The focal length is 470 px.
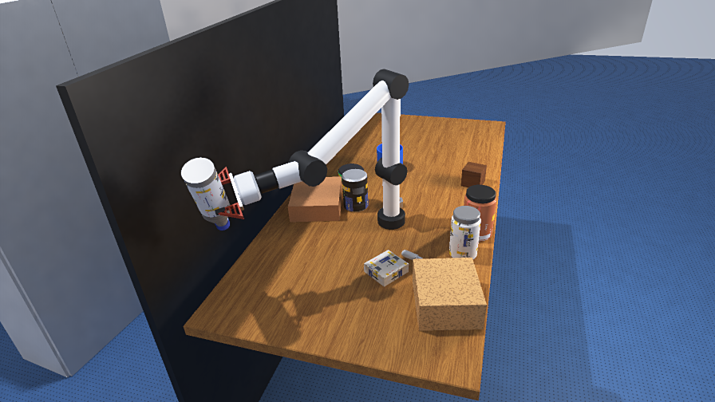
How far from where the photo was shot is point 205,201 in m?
0.910

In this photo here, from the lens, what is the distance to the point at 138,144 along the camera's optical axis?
93.0 cm

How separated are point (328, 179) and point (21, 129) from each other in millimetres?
938

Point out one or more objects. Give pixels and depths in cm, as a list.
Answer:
- box [448,294]: 97.8 cm
- bottle [206,190]: 88.5 cm
- jar [464,232]: 112.4 cm

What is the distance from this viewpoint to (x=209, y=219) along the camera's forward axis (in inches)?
38.05

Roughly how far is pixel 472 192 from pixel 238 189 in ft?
1.930

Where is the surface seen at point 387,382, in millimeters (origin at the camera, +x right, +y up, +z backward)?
(106, -640, -1658)

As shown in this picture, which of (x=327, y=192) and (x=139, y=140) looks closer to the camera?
(x=139, y=140)

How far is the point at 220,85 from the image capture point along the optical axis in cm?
117.6

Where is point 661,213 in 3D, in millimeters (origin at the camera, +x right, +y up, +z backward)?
(1598, -65, -2467)

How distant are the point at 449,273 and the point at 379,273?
0.169 m

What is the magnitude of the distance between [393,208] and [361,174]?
150mm

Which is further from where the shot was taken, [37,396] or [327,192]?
[37,396]

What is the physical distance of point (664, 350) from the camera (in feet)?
5.654

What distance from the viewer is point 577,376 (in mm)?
1647

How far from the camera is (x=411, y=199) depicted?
1442mm

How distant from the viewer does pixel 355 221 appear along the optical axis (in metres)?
1.351
